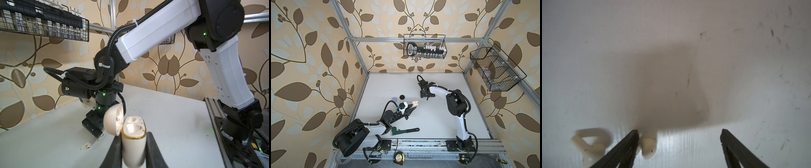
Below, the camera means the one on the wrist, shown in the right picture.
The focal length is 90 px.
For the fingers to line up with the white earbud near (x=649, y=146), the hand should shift 31 millimeters left.
